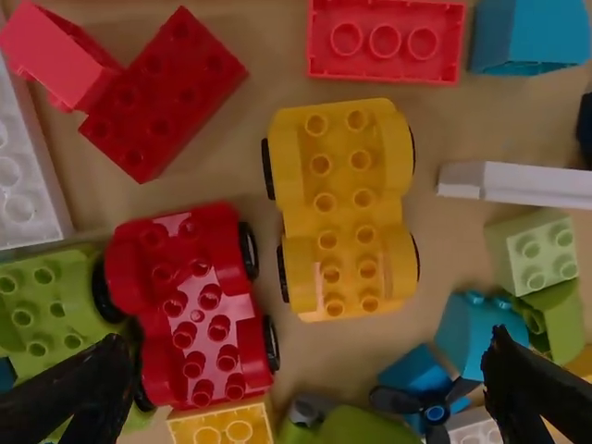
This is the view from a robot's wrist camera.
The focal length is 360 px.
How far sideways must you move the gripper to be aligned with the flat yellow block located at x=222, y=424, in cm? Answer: Roughly 4 centimeters left for the flat yellow block located at x=222, y=424.
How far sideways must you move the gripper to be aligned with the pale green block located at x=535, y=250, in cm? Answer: Roughly 11 centimeters right for the pale green block located at x=535, y=250.
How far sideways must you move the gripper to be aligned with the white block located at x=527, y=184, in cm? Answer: Roughly 9 centimeters right for the white block located at x=527, y=184.
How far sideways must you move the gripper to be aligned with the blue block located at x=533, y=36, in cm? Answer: Roughly 9 centimeters right for the blue block located at x=533, y=36.
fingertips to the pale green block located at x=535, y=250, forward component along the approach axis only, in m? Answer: 0.08 meters more.
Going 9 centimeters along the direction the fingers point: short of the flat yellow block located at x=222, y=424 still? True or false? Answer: False
